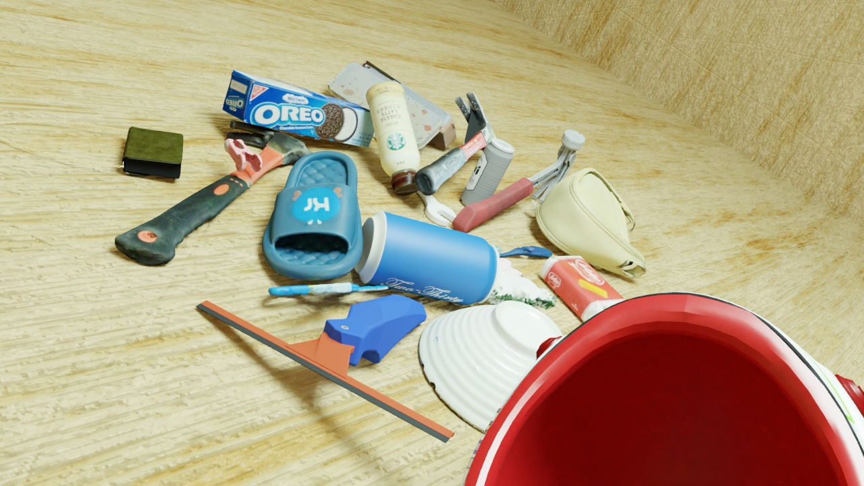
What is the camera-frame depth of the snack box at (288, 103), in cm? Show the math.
Opposite edges: (226, 93), (373, 130)
True size parallel to the image plane ≈ 21.2 cm
Size in pixels = √((373 - 226)² + (130 - 93)²) = 152 px
Focal length ≈ 620 px
Distance = focal length × true size / size in pixels = 620 × 21.2 / 152 = 86.5 cm
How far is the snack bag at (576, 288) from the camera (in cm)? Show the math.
Opposite edges: (551, 257), (602, 310)
True size parallel to the image plane ≈ 9.9 cm
Size in pixels = √((602 - 551)² + (310 - 257)²) = 74 px
Distance = focal length × true size / size in pixels = 620 × 9.9 / 74 = 82.9 cm
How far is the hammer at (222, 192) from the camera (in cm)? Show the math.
Opposite edges: (123, 253), (279, 132)
True size parallel to the image plane ≈ 21.9 cm
Size in pixels = √((279 - 123)² + (253 - 132)²) = 197 px
Distance = focal length × true size / size in pixels = 620 × 21.9 / 197 = 68.9 cm
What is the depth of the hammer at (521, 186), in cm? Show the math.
Opposite edges: (460, 231), (585, 138)
True size parallel to the image plane ≈ 24.0 cm
Size in pixels = √((585 - 460)² + (231 - 138)²) = 156 px
Distance = focal length × true size / size in pixels = 620 × 24.0 / 156 = 95.4 cm
